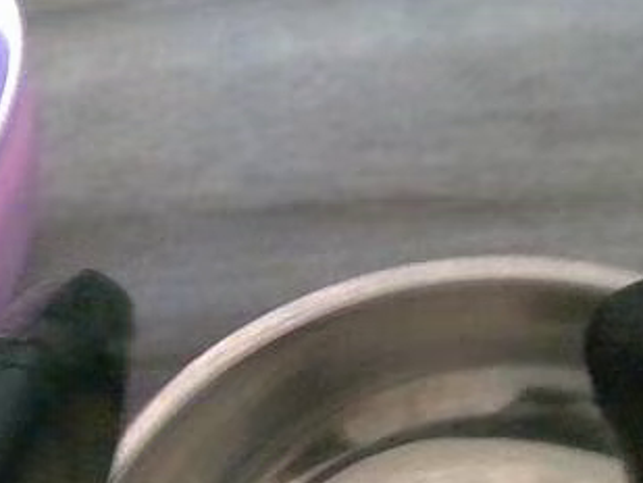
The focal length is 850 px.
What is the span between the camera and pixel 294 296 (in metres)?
0.161

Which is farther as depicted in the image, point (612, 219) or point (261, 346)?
point (612, 219)

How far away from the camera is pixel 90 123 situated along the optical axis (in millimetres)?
199

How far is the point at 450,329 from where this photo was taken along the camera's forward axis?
13.5 cm

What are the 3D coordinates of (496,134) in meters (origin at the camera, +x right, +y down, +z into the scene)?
(0.039, -0.024, 0.191)

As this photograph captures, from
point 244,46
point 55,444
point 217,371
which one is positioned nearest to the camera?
point 55,444

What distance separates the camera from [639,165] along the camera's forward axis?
7.17 inches

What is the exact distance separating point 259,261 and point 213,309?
0.015 meters

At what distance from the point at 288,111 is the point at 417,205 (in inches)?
1.67

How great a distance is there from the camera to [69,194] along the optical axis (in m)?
0.183

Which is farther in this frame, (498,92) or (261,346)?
(498,92)

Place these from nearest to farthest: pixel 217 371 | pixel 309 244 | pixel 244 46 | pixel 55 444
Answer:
pixel 55 444
pixel 217 371
pixel 309 244
pixel 244 46

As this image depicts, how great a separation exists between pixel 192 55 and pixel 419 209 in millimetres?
79

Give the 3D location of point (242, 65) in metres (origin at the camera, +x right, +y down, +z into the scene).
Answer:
(-0.020, -0.044, 0.212)

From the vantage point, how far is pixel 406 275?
0.134 meters

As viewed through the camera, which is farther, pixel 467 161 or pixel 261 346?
pixel 467 161

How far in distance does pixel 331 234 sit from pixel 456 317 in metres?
0.044

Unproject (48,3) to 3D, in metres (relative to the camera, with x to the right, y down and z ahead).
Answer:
(-0.078, -0.068, 0.237)

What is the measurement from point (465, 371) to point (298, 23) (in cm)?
12.0

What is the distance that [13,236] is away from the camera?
128mm

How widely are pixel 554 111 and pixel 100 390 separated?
0.141 metres

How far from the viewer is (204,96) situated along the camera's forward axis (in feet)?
0.670

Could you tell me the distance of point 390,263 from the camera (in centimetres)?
16.6
